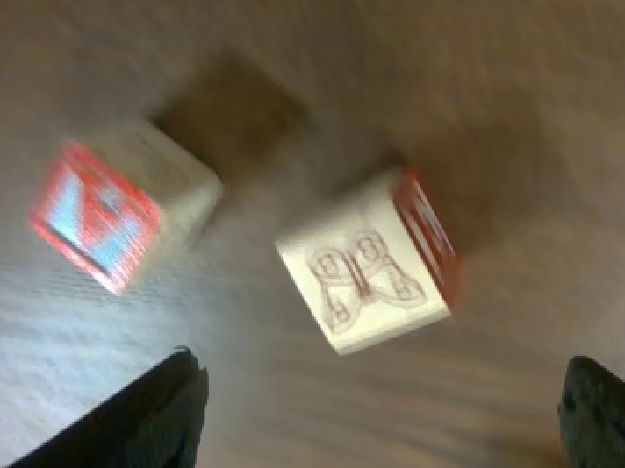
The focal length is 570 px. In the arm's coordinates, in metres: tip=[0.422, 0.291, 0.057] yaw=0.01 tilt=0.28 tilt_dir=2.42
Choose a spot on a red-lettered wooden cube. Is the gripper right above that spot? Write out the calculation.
Red-lettered wooden cube: pixel (371, 262)
Where the gripper would land: (411, 295)
Gap right in the picture ~ -0.009 m
Gap up in the picture ~ 0.007 m
Picture right, in the arm's axes = (cos(yaw), sin(yaw)) = (cos(0.01), sin(0.01)) = (1.000, 0.010)
Picture up, in the arm's axes = (-sin(yaw), cos(yaw)) = (-0.010, 1.000)
Move = gap right * picture right + gap up * picture up = -0.009 * (1.000, 0.010) + 0.007 * (-0.010, 1.000) = (-0.009, 0.007) m
Target = tip + move = (0.422, 0.291) + (-0.009, 0.007) = (0.413, 0.298) m
Length of the move = sqrt((-0.009)**2 + 0.007**2) = 0.011 m
Lined up (within 0.02 m)? 0.011 < 0.02, so yes
